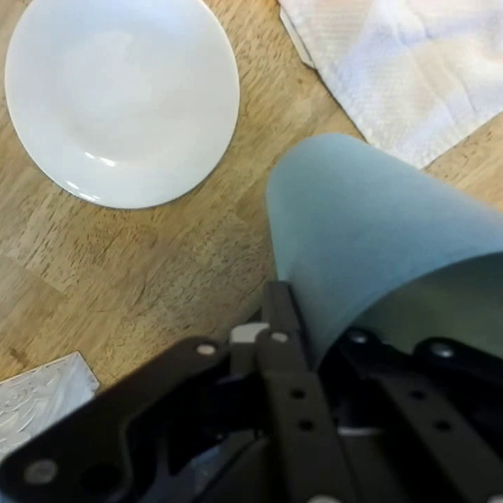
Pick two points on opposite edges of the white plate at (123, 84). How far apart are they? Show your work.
Physical size ≈ 17.8 cm
Edge pixels: (8, 104), (238, 104)
Size in pixels = 238 − 8 = 230 px
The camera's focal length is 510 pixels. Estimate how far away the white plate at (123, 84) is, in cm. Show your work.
Distance from the camera = focal length × physical size / size in pixels = 510 × 17.8 / 230 = 39.5 cm
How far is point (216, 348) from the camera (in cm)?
12.1
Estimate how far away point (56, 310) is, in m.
0.471
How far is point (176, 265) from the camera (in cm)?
45.0
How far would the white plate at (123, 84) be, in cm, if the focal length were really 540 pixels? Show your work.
Distance from the camera = focal length × physical size / size in pixels = 540 × 17.8 / 230 = 41.8 cm
